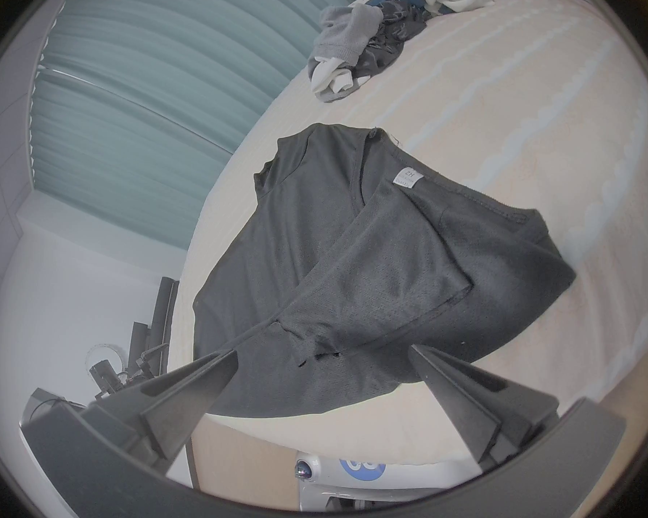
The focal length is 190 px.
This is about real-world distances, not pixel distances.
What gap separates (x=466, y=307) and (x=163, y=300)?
266.9 cm

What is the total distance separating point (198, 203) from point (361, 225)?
7.422ft

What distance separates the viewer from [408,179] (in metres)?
0.142

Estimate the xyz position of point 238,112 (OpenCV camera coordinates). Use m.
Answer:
(-0.682, -1.186, 1.194)

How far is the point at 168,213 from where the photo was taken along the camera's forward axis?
70.54 inches

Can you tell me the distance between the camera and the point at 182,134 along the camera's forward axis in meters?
1.181

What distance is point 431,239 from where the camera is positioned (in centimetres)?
11.0

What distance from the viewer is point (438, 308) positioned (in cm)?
10.1

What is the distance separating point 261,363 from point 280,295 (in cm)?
9.0

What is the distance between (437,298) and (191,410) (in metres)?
0.130

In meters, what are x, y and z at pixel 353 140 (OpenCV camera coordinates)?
(0.036, -0.141, 0.200)

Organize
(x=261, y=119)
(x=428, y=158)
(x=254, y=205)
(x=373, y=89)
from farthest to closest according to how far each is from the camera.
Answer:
(x=261, y=119), (x=254, y=205), (x=373, y=89), (x=428, y=158)

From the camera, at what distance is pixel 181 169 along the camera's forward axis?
143.5 centimetres

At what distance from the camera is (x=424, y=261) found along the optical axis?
0.109 m

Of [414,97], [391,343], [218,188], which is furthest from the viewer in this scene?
[218,188]

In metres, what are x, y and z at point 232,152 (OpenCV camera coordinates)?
(-0.828, -0.967, 1.456)

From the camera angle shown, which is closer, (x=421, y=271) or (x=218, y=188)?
(x=421, y=271)

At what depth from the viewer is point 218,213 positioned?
708 mm

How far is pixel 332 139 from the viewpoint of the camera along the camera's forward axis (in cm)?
23.8

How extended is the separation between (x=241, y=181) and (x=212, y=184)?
146.2 centimetres

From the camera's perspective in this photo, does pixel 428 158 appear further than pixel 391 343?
Yes

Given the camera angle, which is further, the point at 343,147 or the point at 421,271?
the point at 343,147

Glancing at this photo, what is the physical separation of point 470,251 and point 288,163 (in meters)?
0.327
